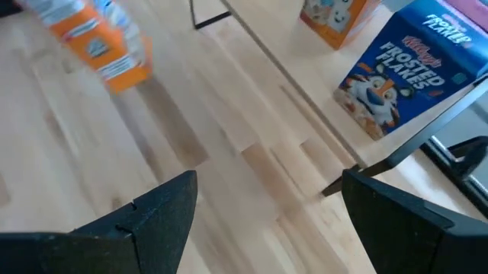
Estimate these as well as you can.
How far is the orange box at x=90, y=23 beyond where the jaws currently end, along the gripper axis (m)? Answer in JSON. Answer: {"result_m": 0.125}
